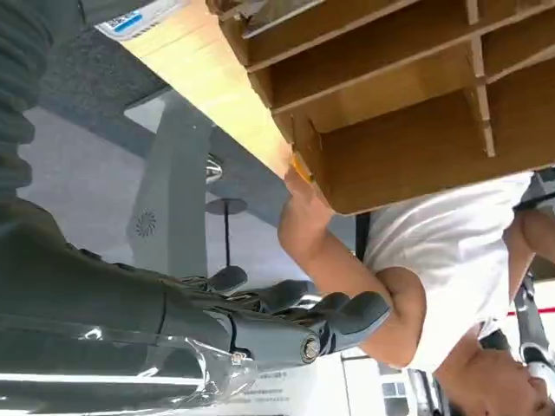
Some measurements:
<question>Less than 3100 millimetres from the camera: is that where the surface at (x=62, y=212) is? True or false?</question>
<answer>True</answer>
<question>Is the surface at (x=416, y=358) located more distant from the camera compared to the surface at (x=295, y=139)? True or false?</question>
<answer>True</answer>
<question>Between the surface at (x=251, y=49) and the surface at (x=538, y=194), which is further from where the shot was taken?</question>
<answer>surface at (x=538, y=194)</answer>
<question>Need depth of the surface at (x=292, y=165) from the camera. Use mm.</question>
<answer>457</answer>
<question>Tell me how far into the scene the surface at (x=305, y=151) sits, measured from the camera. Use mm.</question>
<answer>229</answer>
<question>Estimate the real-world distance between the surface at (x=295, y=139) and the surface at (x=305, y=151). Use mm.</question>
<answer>14</answer>
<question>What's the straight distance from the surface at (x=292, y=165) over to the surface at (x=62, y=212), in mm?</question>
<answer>2256</answer>
